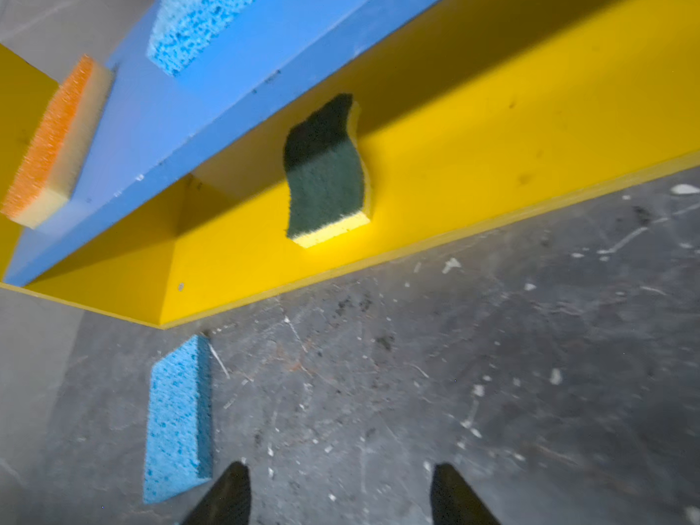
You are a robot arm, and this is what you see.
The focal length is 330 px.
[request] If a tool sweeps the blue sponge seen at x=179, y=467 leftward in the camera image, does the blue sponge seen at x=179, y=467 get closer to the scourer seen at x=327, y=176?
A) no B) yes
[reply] A
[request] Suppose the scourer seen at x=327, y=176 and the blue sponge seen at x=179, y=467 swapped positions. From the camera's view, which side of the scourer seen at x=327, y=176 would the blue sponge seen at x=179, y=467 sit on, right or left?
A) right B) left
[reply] A
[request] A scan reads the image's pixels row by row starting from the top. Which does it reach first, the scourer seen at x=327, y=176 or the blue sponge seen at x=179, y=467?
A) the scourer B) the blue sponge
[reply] A
